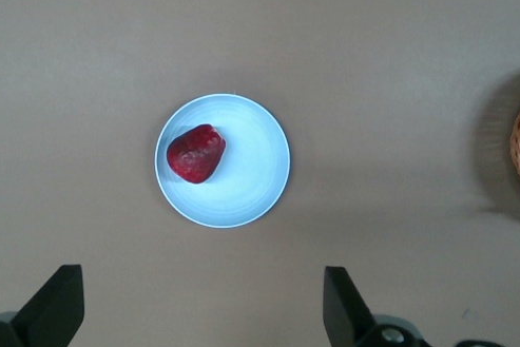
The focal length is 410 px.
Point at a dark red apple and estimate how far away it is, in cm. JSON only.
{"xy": [194, 153], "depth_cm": 54.3}
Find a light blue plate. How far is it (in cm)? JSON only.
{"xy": [248, 181], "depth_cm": 61.8}
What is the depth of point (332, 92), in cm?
62.3
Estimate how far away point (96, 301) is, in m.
0.637
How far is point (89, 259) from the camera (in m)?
0.633
